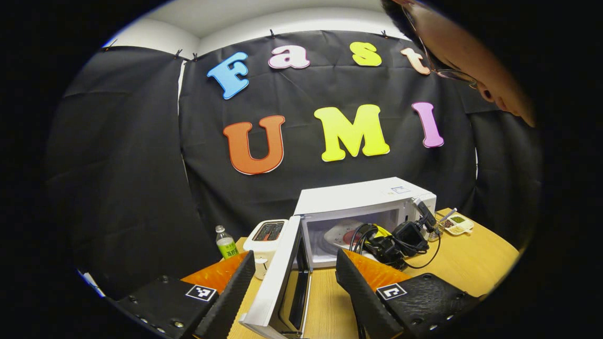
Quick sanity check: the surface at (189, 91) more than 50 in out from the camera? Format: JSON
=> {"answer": false}
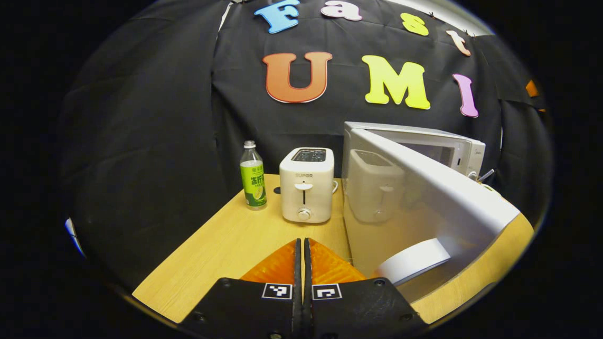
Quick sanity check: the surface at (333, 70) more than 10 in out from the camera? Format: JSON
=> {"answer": true}
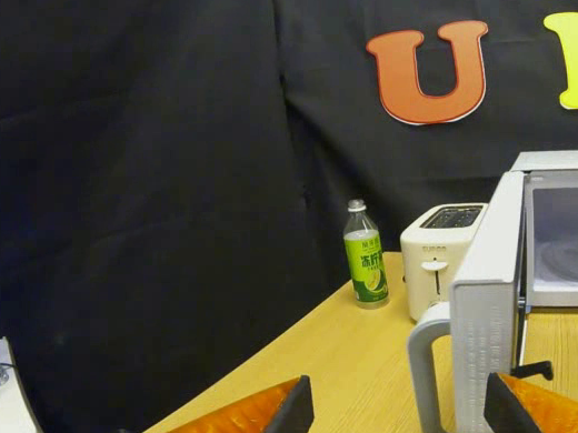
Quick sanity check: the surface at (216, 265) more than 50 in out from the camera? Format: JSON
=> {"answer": false}
